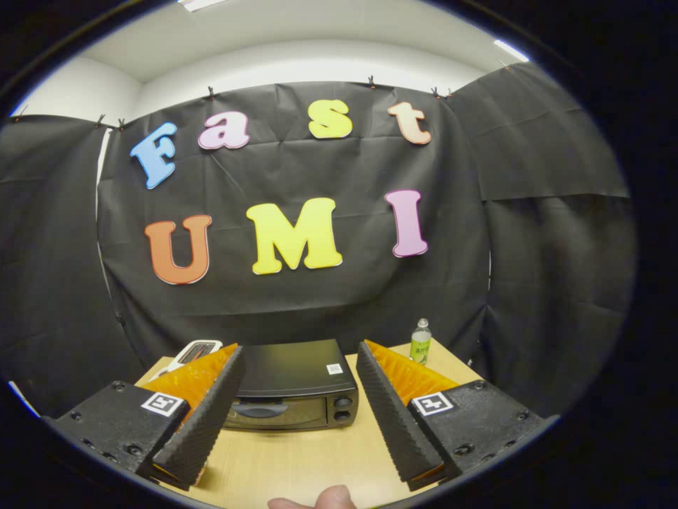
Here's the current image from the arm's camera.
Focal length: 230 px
Operator: How far is the spot at pixel [130, 321] from me, looking through this camera? Round it. Tell me briefly.
Robot: Approximately 70 centimeters.
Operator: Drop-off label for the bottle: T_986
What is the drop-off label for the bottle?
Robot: The drop-off label for the bottle is T_986.
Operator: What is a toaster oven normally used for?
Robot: It is used for toasting, baking or heating food.
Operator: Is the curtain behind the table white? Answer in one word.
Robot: No
Operator: If you measured straight from the toaster oven at [295, 384] to the spot at pixel [130, 321] with a ruler, what would you get? Round it. Tell me briefly.
Robot: Just about 96 centimeters.
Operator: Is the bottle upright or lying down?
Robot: Standing upright
Operator: I'm checking: the toaster oven at [295, 384] further than 20 centimeters from the camera? True or false?
Robot: true
Operator: Checking: how far is the spot at pixel [183, 165] from my camera right now? Round it. Tell me briefly.
Robot: That's 77 centimeters.
